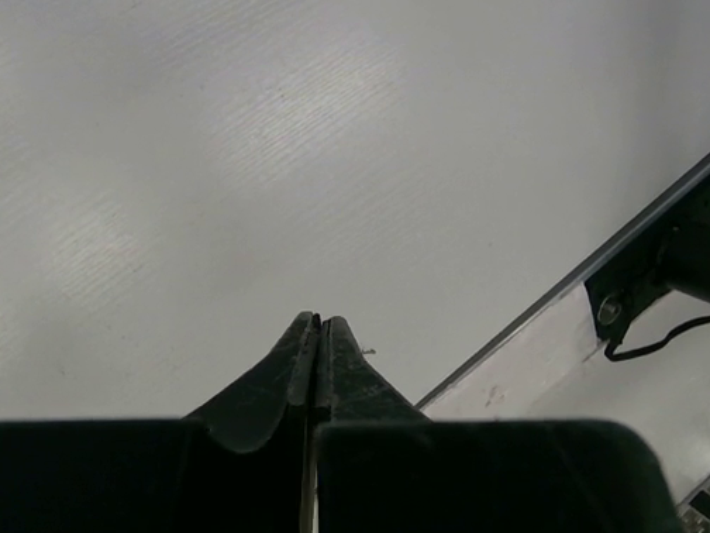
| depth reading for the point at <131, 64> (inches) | 9 |
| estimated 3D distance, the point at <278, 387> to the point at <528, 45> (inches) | 13 |
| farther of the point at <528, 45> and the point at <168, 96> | point at <528, 45> |
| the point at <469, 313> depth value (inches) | 16 |
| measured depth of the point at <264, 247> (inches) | 12 |
